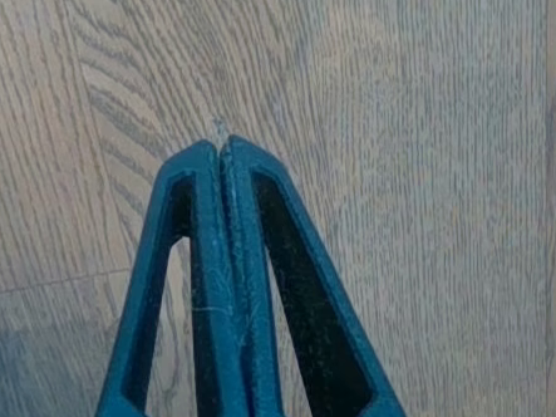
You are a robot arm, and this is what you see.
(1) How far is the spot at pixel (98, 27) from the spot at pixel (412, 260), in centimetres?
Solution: 23.1 centimetres.
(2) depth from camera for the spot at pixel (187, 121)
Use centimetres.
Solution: 45.1 centimetres.
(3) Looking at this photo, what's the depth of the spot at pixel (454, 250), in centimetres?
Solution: 50.4 centimetres.
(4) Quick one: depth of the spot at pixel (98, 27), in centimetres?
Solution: 42.3 centimetres.
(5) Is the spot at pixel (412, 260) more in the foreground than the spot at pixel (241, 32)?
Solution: No.
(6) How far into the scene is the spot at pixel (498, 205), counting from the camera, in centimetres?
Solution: 49.4 centimetres.
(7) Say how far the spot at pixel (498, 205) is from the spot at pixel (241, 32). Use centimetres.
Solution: 18.4 centimetres.
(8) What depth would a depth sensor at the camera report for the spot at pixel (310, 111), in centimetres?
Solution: 45.7 centimetres.
